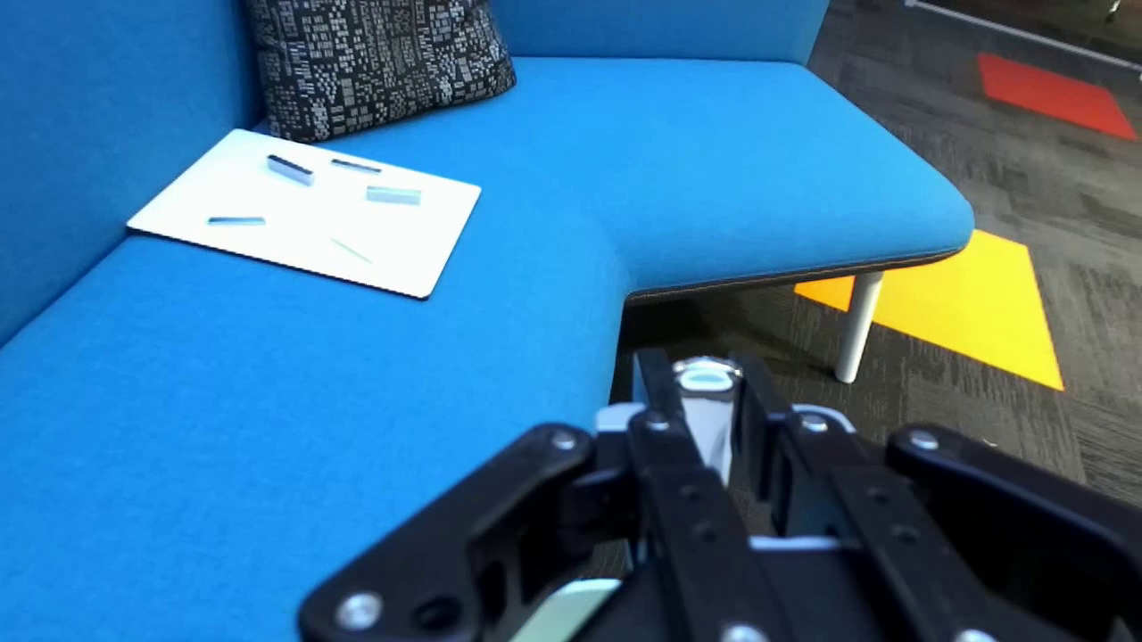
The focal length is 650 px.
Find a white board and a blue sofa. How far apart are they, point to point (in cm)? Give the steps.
White board: pixel (311, 240), depth ≈ 64.0 cm
Blue sofa: pixel (500, 358), depth ≈ 59.9 cm
Offset across the image ≈ 22.1 cm
Depth offset = 64.0 − 59.9 = 4.1 cm
Straight-line distance = √(offset across the image² + depth offset²) = √(22.1² + 4.1²) = 22.5 cm
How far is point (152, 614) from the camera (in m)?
0.412
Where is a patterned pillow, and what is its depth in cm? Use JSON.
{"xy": [383, 61], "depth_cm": 77.8}
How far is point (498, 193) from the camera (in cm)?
75.7
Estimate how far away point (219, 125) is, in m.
0.712
